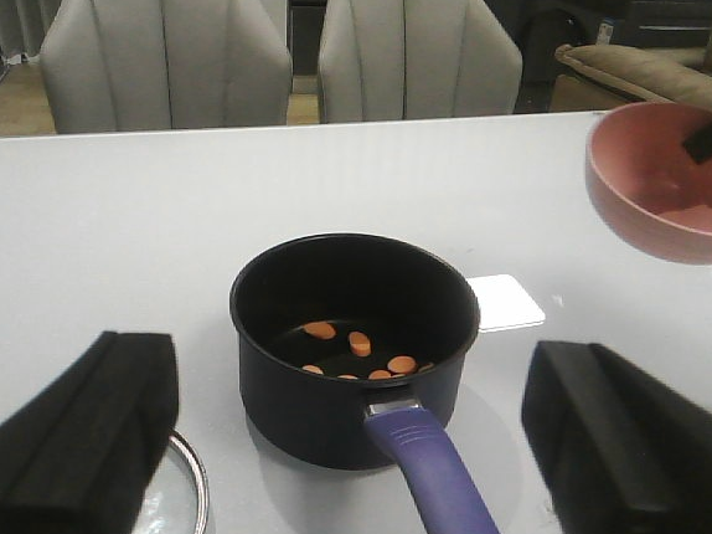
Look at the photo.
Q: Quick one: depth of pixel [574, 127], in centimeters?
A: ~101.2 cm
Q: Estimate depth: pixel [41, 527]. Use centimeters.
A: ~6.6 cm
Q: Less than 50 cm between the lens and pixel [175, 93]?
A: No
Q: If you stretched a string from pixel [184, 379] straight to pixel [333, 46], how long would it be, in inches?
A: ~37.5 in
